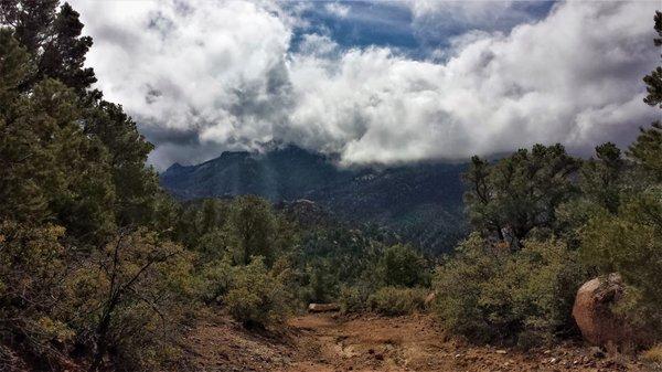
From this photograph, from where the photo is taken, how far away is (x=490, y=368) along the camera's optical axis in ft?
48.3

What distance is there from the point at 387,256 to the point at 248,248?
44.5 ft

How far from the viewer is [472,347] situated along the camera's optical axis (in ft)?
58.2

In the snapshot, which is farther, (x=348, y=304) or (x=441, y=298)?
(x=348, y=304)

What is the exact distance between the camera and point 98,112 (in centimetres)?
2986

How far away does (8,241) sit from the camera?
30.8ft

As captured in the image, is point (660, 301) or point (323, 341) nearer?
point (660, 301)

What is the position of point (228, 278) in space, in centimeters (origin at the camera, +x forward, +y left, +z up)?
(2511, 528, -480)

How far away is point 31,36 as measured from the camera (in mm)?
24172

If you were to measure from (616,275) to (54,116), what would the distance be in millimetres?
19615

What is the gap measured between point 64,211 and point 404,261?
95.3 feet

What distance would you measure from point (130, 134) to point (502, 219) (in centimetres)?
3117

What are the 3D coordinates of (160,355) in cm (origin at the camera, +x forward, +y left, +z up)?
(1162, 409, -407)

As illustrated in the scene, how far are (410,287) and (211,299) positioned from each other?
20.9 m

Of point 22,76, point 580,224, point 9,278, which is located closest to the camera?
point 9,278

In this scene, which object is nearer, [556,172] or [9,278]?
[9,278]

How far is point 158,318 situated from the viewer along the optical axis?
11359mm

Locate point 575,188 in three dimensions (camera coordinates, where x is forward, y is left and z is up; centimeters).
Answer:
(4253, -2144, -19)

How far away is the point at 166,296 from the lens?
11.0 meters

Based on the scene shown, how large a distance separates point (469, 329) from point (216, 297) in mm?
13263

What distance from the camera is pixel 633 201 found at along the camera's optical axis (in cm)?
1241

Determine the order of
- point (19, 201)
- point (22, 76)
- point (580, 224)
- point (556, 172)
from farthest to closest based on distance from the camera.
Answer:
point (556, 172) → point (580, 224) → point (22, 76) → point (19, 201)

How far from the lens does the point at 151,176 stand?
34.7m
